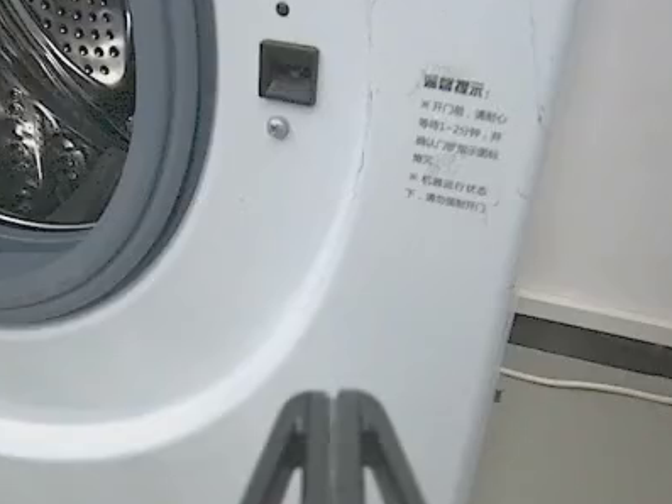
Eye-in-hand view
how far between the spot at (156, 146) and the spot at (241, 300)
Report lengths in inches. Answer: about 3.1in
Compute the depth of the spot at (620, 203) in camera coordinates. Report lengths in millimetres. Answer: about 852mm
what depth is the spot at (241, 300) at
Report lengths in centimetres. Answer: about 37.9cm
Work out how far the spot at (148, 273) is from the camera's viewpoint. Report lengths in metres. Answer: about 0.392m
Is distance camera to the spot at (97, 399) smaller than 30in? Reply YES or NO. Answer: YES
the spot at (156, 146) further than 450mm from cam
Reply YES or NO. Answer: NO
